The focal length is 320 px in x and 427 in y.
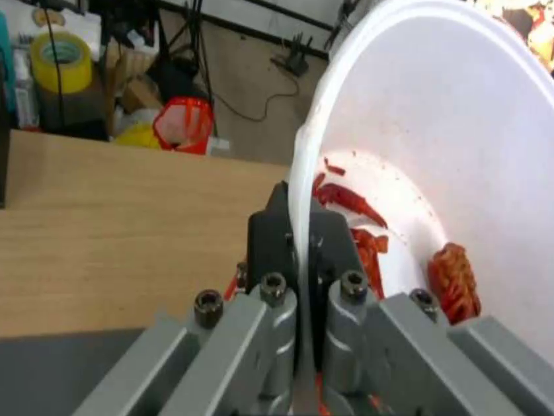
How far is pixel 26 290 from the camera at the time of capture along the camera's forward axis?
370 mm

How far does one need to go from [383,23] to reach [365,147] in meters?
0.077

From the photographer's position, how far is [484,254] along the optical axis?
22.6cm

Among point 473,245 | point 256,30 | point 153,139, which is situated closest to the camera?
point 473,245

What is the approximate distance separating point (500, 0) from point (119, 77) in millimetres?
1648

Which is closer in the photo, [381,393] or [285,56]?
[381,393]

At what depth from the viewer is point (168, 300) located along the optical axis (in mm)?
439

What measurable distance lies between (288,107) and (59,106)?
1996 mm

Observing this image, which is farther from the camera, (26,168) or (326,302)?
(26,168)

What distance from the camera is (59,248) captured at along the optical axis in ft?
1.356

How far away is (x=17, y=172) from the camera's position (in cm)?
44.4

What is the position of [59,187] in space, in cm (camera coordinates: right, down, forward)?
(-32.6, -2.3, 45.9)

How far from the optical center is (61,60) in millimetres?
723

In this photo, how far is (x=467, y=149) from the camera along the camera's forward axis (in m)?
0.216

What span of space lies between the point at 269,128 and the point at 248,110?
7.21 inches

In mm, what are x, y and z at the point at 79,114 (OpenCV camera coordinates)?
(-465, -166, 724)

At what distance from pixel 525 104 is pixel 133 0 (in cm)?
229.8

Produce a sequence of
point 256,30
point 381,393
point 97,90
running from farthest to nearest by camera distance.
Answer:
point 256,30 > point 97,90 > point 381,393

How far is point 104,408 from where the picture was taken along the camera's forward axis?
6.3 centimetres

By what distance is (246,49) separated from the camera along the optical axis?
2.769 meters

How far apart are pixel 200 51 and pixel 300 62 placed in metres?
0.962

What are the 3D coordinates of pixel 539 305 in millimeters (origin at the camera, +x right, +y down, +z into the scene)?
(164, 46, 205)

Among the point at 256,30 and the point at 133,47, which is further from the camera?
the point at 256,30
